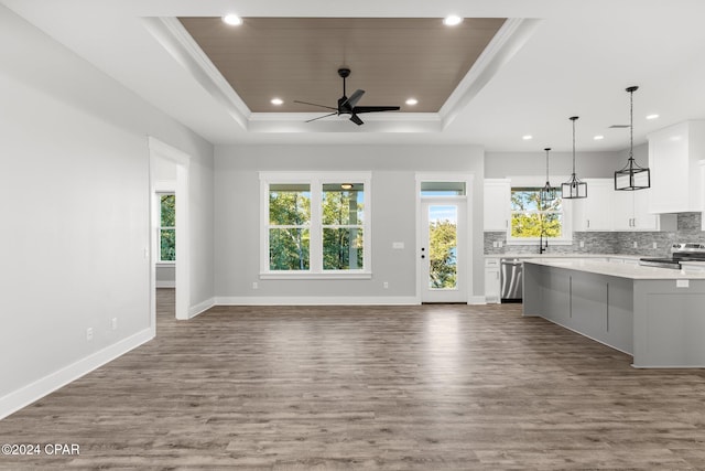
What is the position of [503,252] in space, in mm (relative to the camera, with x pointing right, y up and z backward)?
(3023, -330, -7652)

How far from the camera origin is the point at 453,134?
6242 mm

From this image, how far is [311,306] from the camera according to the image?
22.6 ft

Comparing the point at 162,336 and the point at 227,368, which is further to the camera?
the point at 162,336

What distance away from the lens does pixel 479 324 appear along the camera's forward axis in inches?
215

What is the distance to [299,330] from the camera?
16.8ft

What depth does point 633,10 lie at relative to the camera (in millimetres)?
2783

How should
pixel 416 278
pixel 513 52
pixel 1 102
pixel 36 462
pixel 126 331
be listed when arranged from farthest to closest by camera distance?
pixel 416 278 → pixel 126 331 → pixel 513 52 → pixel 1 102 → pixel 36 462

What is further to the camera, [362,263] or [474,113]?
[362,263]

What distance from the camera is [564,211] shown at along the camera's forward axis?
7.71 meters

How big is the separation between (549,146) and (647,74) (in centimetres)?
326

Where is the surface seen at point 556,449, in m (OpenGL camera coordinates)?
(1.21, -1.26, -2.27)

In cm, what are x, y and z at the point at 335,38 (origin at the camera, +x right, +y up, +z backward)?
(-16, 188, -365)

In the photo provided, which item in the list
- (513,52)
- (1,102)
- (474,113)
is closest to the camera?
(1,102)

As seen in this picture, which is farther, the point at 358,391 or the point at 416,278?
the point at 416,278

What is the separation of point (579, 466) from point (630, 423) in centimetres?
78

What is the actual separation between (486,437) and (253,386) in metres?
1.85

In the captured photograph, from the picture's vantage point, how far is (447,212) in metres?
7.17

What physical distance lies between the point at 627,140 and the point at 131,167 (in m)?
7.84

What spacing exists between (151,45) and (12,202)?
1668mm

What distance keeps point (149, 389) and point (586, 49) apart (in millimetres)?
4744

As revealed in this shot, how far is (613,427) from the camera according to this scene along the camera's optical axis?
99.3 inches

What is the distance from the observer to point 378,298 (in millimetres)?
7004
